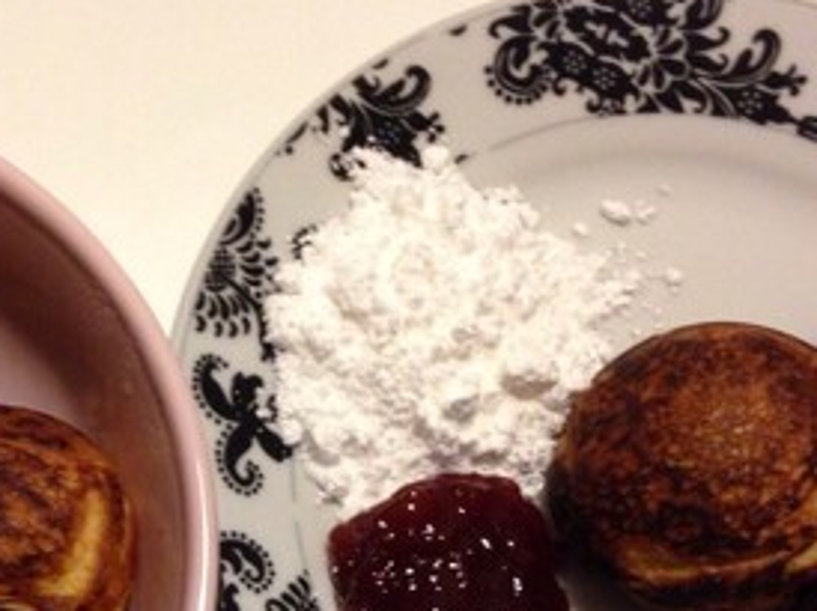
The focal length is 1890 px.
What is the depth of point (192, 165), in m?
0.388
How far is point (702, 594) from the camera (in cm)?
33.6
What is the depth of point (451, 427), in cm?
35.3
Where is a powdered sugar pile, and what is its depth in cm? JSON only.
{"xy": [436, 332], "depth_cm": 35.2}
